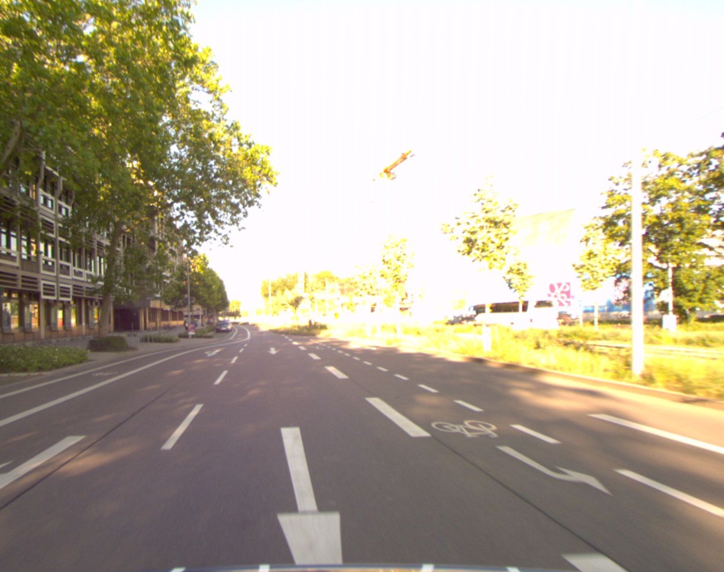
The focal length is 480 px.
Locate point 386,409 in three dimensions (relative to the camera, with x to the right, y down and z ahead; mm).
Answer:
(322, 2160, 8558)

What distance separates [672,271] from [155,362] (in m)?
37.8

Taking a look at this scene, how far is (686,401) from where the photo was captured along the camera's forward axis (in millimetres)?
8612

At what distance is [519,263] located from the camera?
3701 centimetres

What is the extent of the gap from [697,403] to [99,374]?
15.2 m

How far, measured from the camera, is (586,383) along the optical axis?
1050cm

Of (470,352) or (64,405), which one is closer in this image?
(64,405)

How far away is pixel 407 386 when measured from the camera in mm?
10905

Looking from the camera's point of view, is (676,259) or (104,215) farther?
(676,259)

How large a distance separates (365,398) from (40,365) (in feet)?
39.1

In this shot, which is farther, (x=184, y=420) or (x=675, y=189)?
(x=675, y=189)

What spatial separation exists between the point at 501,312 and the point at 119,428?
50335mm

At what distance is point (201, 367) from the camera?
16050 mm

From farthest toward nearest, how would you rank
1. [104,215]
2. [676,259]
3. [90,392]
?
[676,259]
[104,215]
[90,392]

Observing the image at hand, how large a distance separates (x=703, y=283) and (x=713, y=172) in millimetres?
8145

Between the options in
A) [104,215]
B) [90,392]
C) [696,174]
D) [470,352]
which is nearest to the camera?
[90,392]

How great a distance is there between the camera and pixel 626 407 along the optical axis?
867 cm

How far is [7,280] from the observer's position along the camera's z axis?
22.3 m

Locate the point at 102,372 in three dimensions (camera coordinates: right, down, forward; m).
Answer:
(-9.16, 3.00, 15.35)

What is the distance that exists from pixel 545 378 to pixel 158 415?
336 inches

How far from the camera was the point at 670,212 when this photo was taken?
3966cm

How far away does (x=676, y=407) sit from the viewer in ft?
27.6

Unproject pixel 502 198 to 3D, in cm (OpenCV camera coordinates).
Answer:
(431, -280, 1755)
